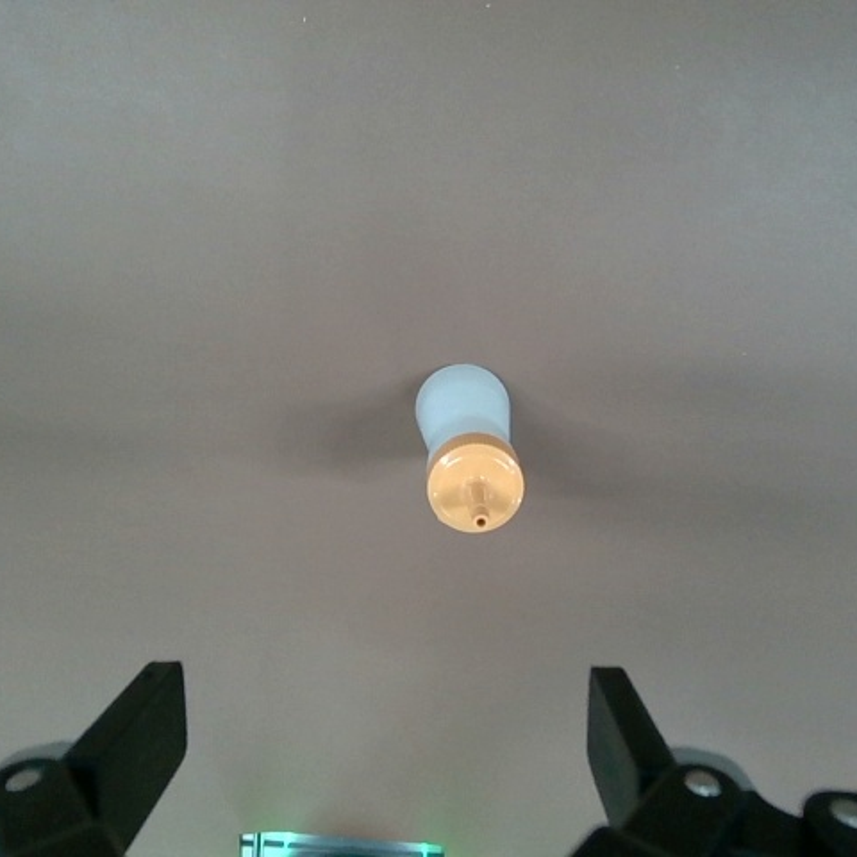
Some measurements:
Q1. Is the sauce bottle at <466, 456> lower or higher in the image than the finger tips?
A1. higher

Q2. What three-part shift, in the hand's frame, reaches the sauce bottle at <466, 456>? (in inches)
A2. 1.1 right, then 0.9 up, then 8.4 forward

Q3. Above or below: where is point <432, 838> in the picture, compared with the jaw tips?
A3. below

